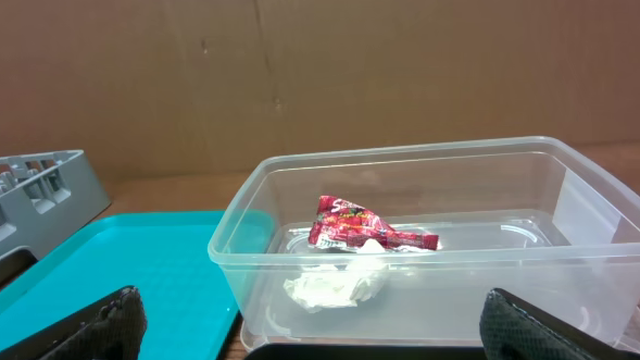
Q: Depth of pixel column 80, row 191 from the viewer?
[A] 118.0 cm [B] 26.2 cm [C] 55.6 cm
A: [C]
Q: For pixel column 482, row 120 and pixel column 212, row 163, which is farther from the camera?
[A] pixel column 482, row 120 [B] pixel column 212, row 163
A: [B]
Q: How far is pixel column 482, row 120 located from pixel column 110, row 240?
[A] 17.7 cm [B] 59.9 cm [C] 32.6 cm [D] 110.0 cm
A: [B]
